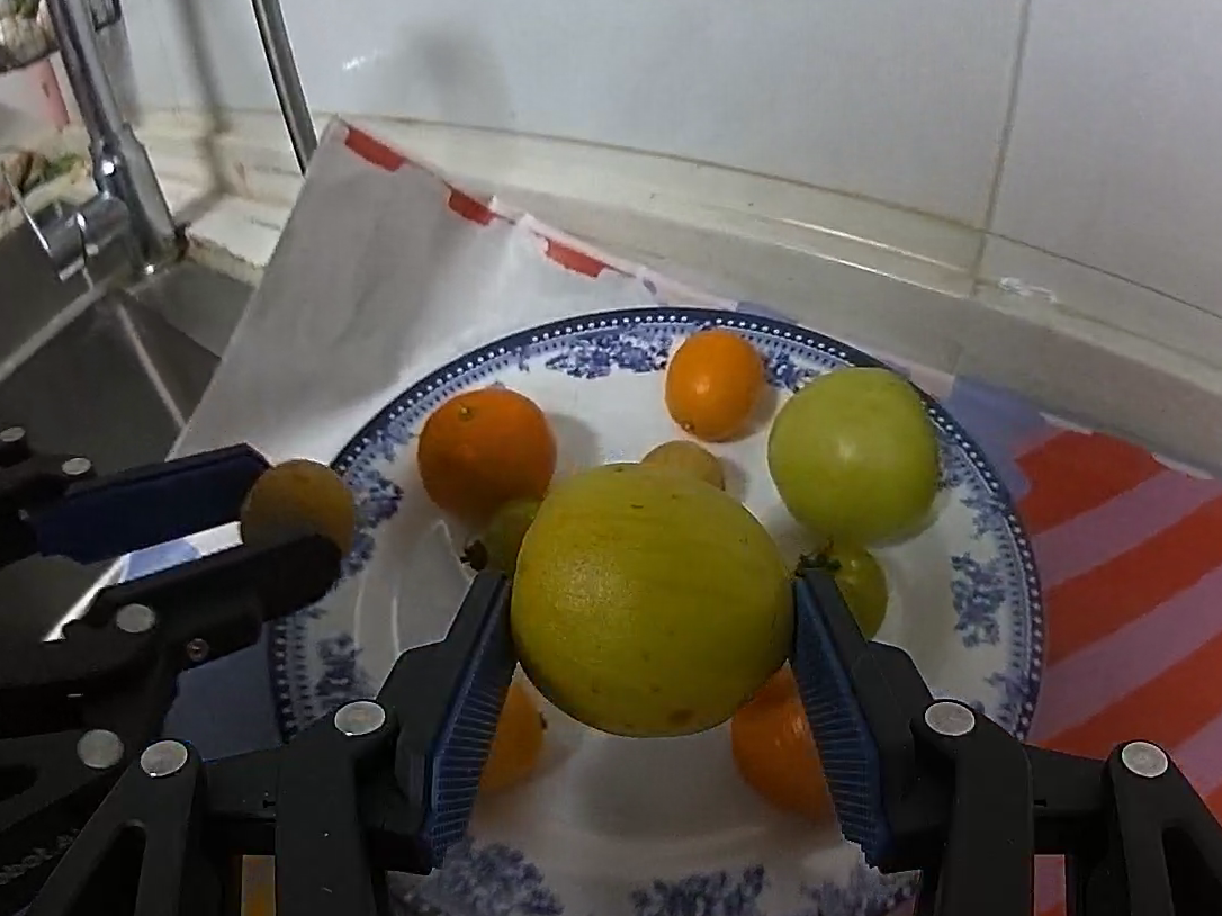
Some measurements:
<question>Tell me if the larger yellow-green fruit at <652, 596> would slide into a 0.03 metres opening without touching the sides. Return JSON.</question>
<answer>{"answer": false}</answer>
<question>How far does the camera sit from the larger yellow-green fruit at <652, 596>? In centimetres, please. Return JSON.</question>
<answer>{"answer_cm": 10}</answer>
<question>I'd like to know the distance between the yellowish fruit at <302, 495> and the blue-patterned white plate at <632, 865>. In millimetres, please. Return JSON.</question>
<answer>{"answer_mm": 111}</answer>
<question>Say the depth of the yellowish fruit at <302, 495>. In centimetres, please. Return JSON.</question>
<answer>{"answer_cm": 14}</answer>
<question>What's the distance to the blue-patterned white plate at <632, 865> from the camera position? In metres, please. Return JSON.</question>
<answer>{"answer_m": 0.13}</answer>
